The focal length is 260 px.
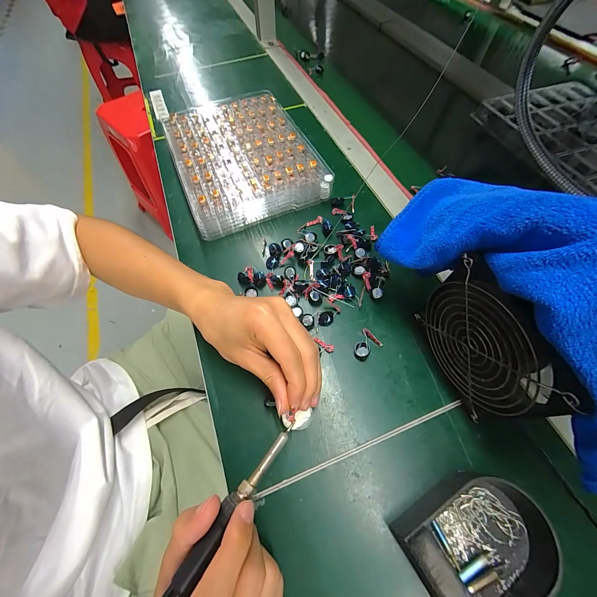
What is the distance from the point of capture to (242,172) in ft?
1.226

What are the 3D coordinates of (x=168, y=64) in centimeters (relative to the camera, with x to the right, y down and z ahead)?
(-31.1, -55.8, 62.9)

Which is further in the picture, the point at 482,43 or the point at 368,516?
the point at 482,43

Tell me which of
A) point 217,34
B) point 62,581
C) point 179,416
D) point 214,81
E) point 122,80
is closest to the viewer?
point 62,581

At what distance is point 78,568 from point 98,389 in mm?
214

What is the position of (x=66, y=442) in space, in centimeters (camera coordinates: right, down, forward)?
(-26.8, 16.7, 30.4)

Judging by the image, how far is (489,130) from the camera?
497 mm

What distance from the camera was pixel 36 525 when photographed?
255mm

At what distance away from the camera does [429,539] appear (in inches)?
7.34

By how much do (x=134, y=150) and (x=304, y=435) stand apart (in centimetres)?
119.7

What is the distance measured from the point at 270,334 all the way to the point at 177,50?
0.840 meters

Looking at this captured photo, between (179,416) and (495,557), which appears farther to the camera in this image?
(179,416)

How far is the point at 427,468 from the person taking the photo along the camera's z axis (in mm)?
235

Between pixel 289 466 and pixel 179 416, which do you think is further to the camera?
pixel 179 416

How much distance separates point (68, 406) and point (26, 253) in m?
0.180

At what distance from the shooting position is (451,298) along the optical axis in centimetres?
23.4

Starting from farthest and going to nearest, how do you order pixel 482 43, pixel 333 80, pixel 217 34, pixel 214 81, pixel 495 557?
1. pixel 333 80
2. pixel 482 43
3. pixel 217 34
4. pixel 214 81
5. pixel 495 557

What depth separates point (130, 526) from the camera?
34.1 centimetres

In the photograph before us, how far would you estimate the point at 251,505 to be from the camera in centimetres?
18.4

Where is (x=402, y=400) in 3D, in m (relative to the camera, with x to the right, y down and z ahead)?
(0.103, 0.101, 0.262)

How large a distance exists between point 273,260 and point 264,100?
325 millimetres

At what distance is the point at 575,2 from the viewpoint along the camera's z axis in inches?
32.40

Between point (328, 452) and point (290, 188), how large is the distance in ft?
1.068
